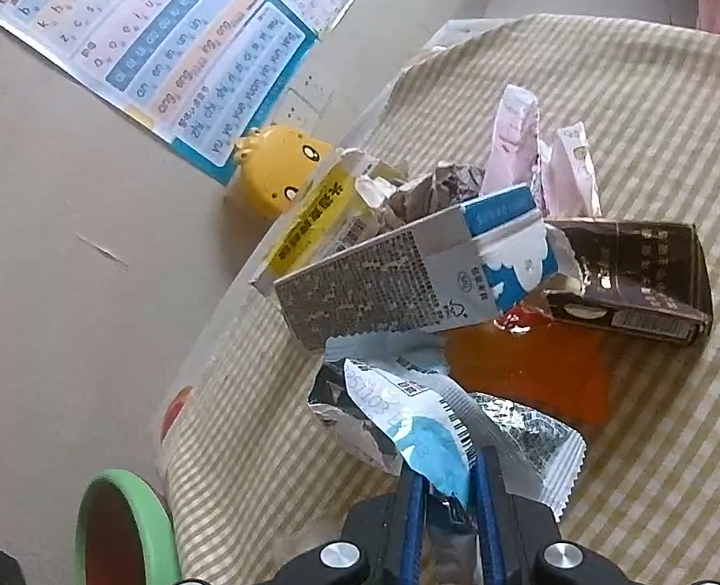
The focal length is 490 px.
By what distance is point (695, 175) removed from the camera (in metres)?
0.20

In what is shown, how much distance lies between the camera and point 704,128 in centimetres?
20.6

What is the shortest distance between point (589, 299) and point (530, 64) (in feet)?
0.79

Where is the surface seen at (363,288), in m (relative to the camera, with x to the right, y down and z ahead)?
(0.001, -0.002, 0.174)

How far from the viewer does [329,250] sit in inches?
12.14

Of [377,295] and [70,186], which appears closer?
[377,295]

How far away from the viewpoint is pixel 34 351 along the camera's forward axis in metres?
0.56

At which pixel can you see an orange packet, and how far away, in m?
(533, 364), 0.187 m

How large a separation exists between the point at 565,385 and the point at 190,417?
0.34m

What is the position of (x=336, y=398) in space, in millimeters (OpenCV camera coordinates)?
(-7, 31, 139)

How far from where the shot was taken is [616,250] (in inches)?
7.16

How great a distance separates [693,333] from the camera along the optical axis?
6.42 inches

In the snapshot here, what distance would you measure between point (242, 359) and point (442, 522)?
1.004 feet

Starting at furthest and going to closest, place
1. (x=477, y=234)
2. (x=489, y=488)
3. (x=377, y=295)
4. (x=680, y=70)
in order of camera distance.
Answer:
(x=680, y=70) → (x=377, y=295) → (x=477, y=234) → (x=489, y=488)

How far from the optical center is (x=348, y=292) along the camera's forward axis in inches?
7.16

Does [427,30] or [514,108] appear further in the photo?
[427,30]

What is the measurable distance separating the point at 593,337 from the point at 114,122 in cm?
71.9

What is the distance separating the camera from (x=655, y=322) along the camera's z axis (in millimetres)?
166

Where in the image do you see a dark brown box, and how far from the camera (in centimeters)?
(635, 278), 17.8 centimeters
